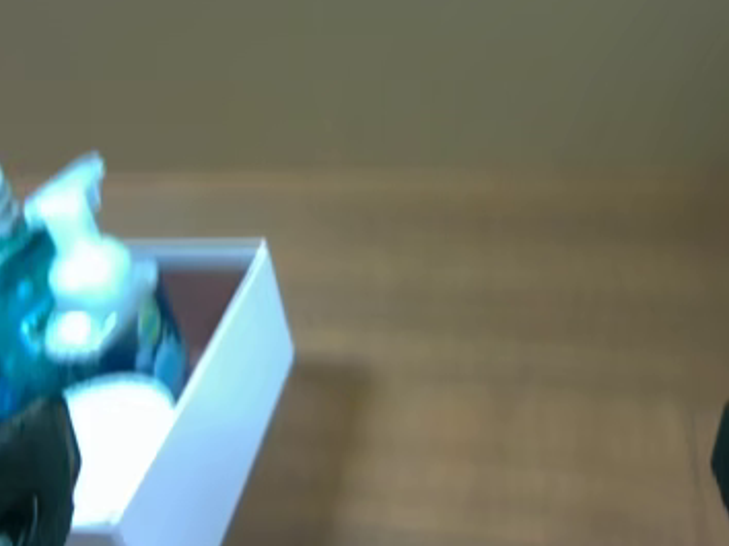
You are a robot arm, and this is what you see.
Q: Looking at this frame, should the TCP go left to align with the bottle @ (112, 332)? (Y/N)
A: Y
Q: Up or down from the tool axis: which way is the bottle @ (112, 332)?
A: down
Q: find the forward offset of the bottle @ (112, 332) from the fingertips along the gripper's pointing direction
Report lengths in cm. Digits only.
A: 20.9
